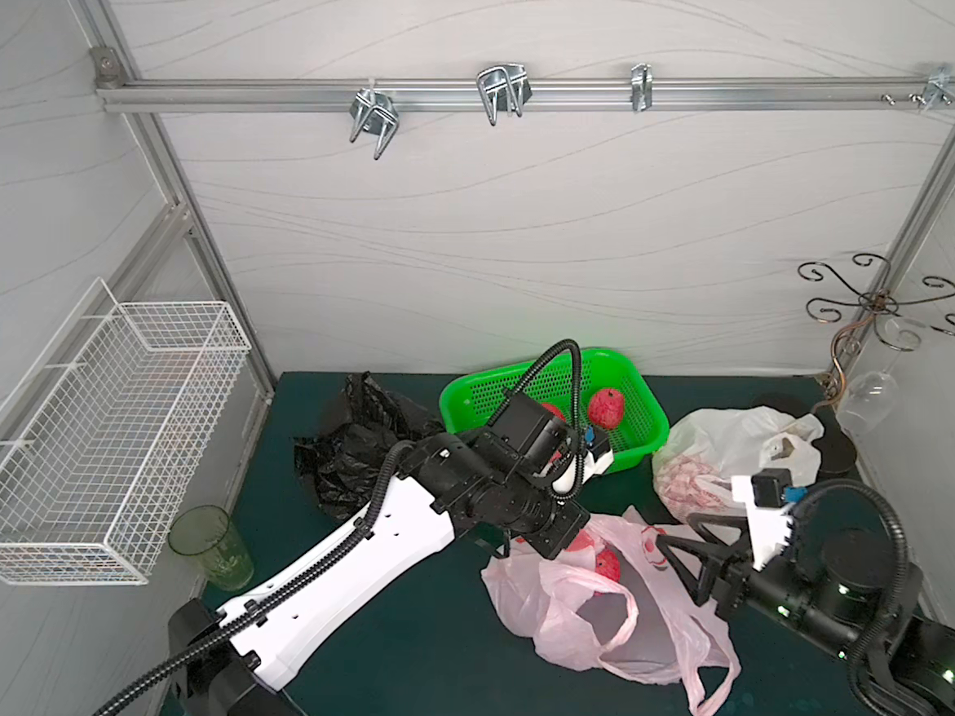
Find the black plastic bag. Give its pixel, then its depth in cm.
(366, 431), 97.6 cm
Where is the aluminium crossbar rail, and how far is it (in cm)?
(113, 94), 79.0 cm
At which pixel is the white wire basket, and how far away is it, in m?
(83, 464), 0.704 m
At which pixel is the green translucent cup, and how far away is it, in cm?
(201, 532), 85.8 cm
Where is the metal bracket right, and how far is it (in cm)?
(938, 83), 78.3 cm
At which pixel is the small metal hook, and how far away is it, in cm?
(642, 91), 80.2 cm
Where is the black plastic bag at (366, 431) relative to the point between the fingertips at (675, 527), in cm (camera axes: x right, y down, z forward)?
-42.7, -10.6, 32.6
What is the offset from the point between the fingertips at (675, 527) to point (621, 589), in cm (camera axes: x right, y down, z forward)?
-6.3, 6.3, -1.9
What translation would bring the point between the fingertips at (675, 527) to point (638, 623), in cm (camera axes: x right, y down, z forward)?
-4.9, 9.1, -4.6
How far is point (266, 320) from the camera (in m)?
1.155
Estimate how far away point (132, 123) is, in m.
0.846
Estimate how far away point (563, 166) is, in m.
0.936
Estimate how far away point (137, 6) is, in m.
0.778
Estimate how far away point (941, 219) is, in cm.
97.0
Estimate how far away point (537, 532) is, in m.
0.639
